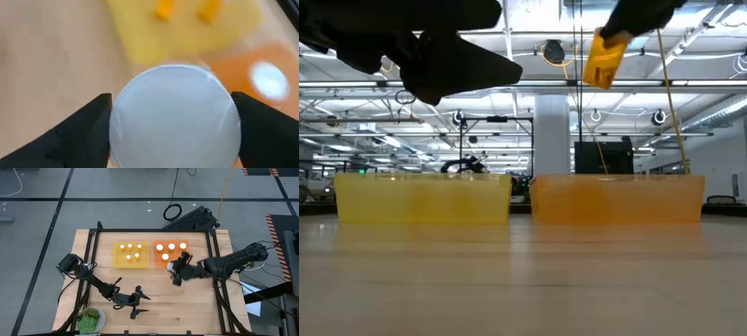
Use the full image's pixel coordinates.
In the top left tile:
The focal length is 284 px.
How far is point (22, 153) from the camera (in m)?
0.061
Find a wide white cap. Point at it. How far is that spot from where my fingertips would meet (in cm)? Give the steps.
Where the fingertips would meet: pixel (169, 103), depth ≈ 10.9 cm
Wide white cap: pixel (174, 127), depth ≈ 9.1 cm
Forward = object depth − fingertip depth = 9.1 − 10.9 = -1.8 cm
Right of the fingertips ≈ 0.0 cm
Down from the fingertips ≈ 0.5 cm
Distance = √(forward² + right² + down²) = √((-1.8)² + 0.0² + 0.5²) = 1.9 cm
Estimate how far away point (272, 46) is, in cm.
36.4
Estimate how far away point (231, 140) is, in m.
0.091
